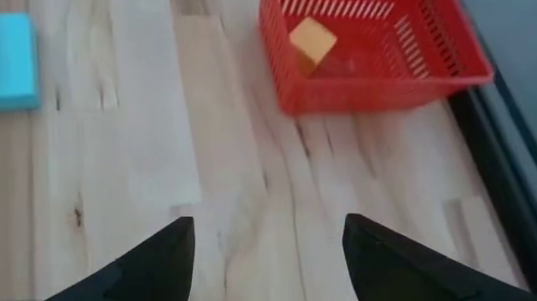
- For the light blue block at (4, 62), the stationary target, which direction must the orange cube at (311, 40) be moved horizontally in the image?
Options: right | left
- left
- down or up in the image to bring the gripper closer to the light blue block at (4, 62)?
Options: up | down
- up
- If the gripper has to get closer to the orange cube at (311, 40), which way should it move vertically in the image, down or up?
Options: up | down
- up
